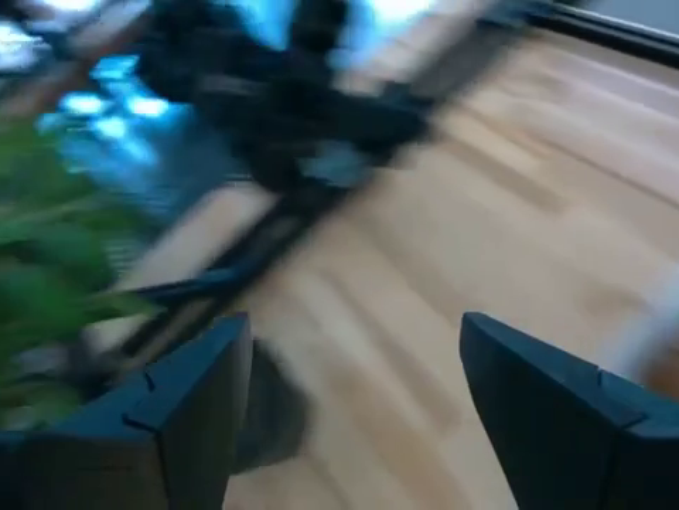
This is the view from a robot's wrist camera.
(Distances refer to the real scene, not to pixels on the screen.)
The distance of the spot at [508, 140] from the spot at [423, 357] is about 26.0 cm.
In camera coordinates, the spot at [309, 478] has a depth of 43.3 cm.
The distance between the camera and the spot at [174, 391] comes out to 6.6 cm.
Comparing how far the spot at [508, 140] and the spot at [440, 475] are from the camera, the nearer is the spot at [440, 475].
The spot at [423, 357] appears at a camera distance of 44.3 cm.
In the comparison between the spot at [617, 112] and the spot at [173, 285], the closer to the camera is the spot at [617, 112].
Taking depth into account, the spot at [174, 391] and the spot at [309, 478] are 41.4 cm apart.
